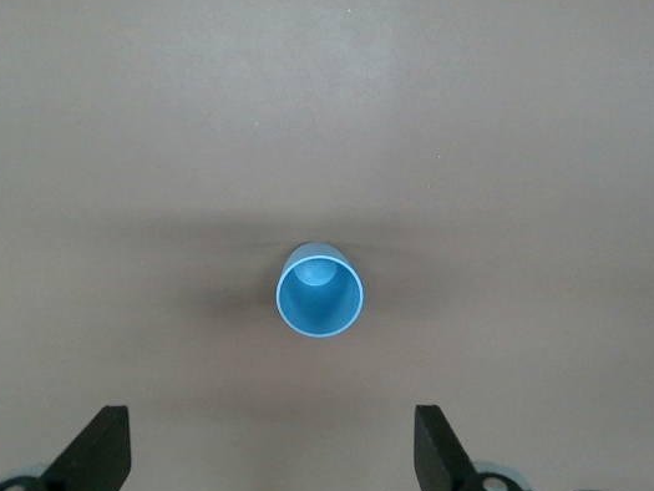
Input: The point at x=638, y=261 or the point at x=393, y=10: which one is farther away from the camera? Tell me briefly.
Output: Probably the point at x=638, y=261.
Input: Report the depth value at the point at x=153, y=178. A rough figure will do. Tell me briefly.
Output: Approximately 50 centimetres.
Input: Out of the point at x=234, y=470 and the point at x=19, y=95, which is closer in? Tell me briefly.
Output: The point at x=19, y=95 sits closer.
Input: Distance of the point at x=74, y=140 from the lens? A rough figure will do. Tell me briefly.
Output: Somewhere near 48 centimetres.
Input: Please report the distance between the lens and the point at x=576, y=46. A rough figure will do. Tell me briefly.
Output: 50 centimetres, roughly.
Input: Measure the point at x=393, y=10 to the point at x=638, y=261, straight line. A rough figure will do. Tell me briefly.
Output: Close to 39 centimetres.
